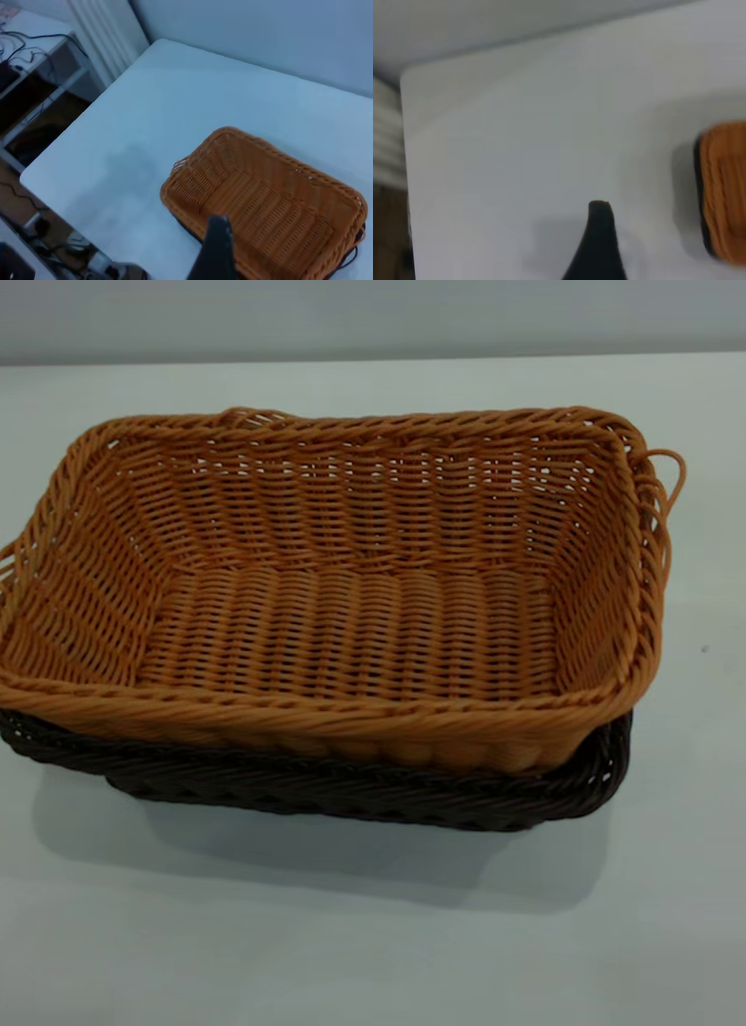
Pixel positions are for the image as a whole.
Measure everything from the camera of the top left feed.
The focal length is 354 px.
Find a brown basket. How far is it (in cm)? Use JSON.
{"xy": [274, 204], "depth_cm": 64.9}
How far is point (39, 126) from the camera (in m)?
2.07
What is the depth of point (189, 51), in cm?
105.2
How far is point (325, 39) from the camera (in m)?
0.73
